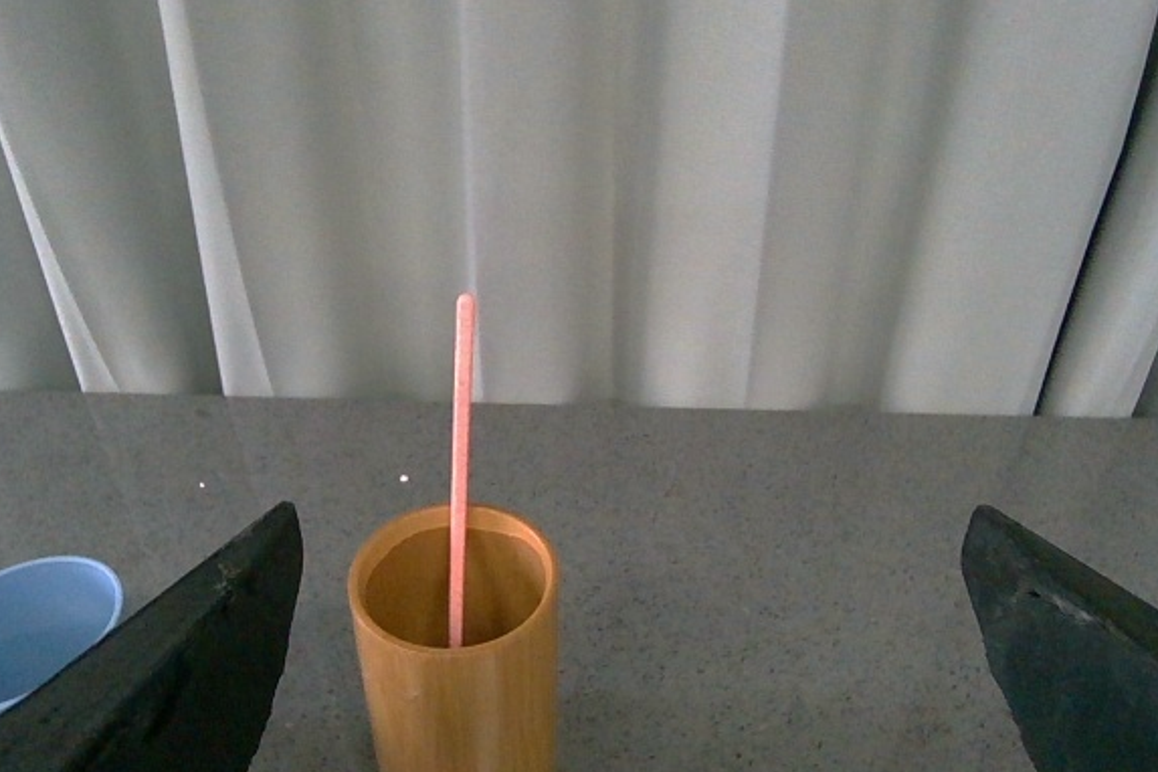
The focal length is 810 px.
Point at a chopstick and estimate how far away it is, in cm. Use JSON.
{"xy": [459, 457], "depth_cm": 33.5}
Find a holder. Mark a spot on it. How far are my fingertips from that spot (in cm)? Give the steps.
Where the fingertips would meet: pixel (613, 526), depth ≈ 10.0 cm
Holder: pixel (451, 676), depth ≈ 28.5 cm
Ahead = object depth − fingertip depth = 28.5 − 10.0 = 18.5 cm
Right of the fingertips ≈ -4.3 cm
Down from the fingertips ≈ 9.5 cm
Total distance = √(ahead² + right² + down²) = √(18.5² + (-4.3)² + 9.5²) = 21.2 cm
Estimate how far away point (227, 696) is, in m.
0.083
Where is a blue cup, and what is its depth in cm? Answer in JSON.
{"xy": [7, 643], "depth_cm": 35.2}
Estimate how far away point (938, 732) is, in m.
0.393
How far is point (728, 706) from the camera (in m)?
0.406
